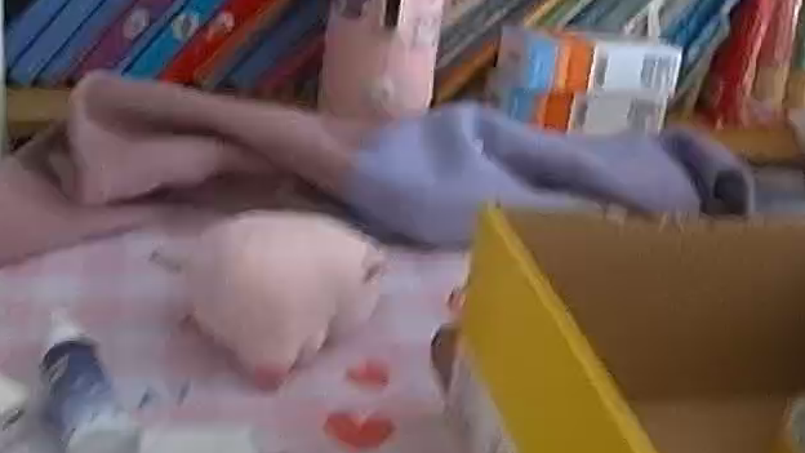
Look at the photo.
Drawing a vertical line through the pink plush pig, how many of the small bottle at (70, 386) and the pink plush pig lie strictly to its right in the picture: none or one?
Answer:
None.
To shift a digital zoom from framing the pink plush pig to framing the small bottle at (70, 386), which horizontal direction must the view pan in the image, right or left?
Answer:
Left.
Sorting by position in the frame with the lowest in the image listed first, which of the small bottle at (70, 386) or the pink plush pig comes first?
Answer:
The small bottle.
